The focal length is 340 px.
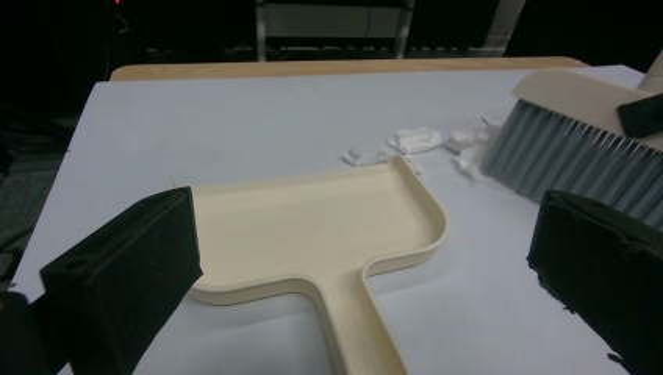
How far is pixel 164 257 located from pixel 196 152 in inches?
8.79

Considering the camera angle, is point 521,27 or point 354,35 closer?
point 521,27

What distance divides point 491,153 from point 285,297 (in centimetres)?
21.4

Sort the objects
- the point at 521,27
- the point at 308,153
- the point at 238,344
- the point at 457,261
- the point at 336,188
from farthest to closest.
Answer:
the point at 521,27 > the point at 308,153 > the point at 336,188 > the point at 457,261 > the point at 238,344

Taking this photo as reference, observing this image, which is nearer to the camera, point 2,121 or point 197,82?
point 197,82

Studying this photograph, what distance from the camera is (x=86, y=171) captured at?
0.835 ft

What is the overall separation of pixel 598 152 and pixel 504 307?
0.460 feet

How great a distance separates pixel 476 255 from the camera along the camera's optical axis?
0.23 m

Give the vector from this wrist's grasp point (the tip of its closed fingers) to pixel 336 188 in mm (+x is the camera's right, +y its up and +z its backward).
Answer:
(-5, 7, -148)

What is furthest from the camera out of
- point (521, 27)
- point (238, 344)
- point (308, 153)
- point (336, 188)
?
point (521, 27)

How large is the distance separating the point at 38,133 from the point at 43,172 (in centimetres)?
16.1

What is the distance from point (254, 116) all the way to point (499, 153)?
0.23 m

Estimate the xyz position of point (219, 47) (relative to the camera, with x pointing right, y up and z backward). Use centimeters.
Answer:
(-52.0, 65.2, -157.0)

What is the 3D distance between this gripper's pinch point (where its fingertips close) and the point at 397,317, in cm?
10.1

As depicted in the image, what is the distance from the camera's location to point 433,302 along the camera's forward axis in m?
0.20

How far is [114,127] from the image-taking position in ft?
0.98

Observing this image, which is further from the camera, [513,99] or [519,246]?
[513,99]

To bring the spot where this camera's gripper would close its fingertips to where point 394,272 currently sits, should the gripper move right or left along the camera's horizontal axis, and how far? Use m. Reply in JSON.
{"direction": "right", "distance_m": 0.029}

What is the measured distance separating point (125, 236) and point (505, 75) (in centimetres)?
54.6

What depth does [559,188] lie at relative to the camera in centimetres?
26.5

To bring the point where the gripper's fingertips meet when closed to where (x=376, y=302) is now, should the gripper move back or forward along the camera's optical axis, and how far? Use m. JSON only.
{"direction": "forward", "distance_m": 0.067}

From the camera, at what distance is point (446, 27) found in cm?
226.3

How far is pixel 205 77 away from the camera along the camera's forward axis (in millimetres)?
432

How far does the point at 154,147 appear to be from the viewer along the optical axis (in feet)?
0.93

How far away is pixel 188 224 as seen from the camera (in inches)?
3.41

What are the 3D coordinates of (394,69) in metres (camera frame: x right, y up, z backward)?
(0.097, 0.182, -0.520)

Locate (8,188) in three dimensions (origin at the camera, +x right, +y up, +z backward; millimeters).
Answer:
(-1011, -1, -1055)
